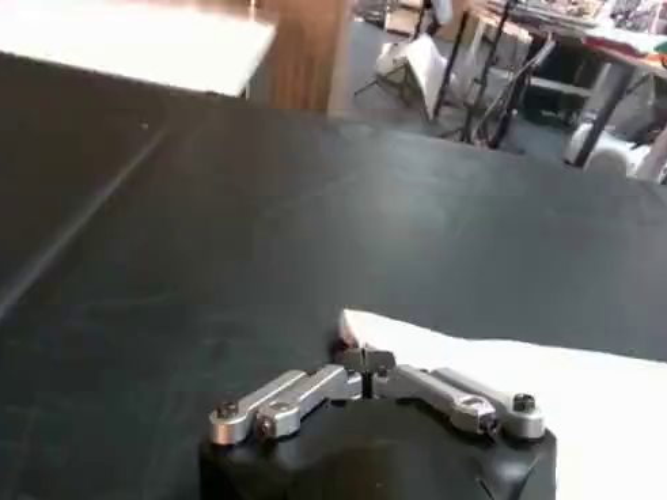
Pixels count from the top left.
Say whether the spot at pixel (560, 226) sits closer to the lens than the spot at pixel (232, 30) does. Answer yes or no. Yes
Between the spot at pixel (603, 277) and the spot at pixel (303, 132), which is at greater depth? The spot at pixel (303, 132)
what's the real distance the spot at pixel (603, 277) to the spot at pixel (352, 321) Approx. 8.1 in
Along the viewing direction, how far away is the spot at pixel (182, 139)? Approx. 14.9 in
